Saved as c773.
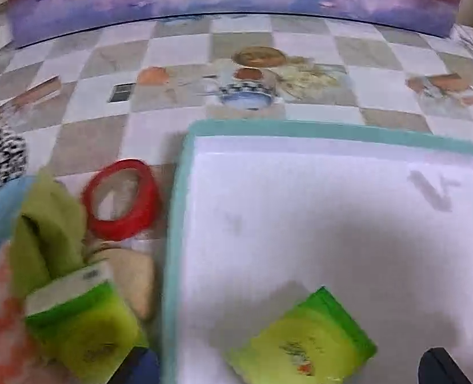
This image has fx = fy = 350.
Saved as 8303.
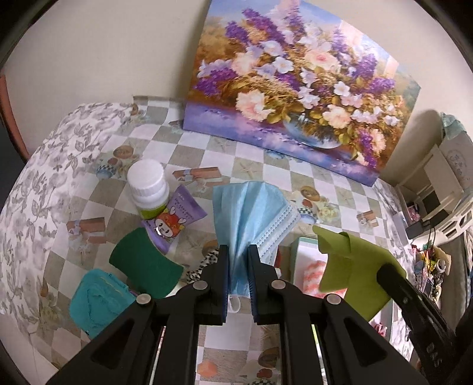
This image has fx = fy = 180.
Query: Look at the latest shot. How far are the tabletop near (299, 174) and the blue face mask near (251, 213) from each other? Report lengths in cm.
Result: 32.5
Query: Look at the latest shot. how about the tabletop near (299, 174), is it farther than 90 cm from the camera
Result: Nope.
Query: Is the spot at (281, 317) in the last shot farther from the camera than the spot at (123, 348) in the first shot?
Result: Nope.
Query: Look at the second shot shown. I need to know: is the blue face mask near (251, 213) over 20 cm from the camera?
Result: Nope.
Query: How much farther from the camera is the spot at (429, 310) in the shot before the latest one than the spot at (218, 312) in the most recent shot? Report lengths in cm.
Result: 12.1
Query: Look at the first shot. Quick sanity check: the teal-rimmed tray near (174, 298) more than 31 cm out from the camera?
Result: Nope.
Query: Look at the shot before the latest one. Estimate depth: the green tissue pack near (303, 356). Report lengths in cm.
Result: 15.1
